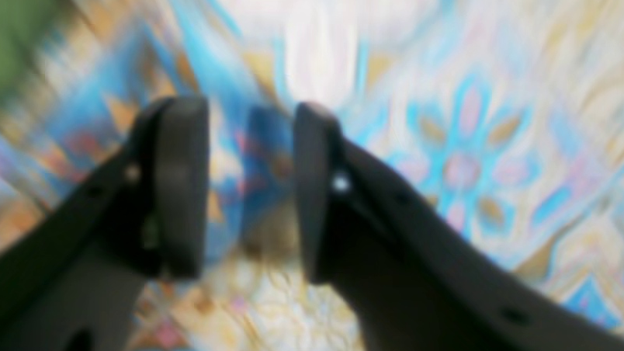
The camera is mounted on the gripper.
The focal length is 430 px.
Input: The spot at pixel 224,28 is how far from the camera? Report lengths in millimetres.
Output: 155
Input: From where this photo was taken, how far away is the spot at pixel 491,230? Report lengths in millimetres.
Output: 196
Input: Please report the distance between the lens and the spot at pixel 552,27. Report lengths in millimetres.
Output: 176
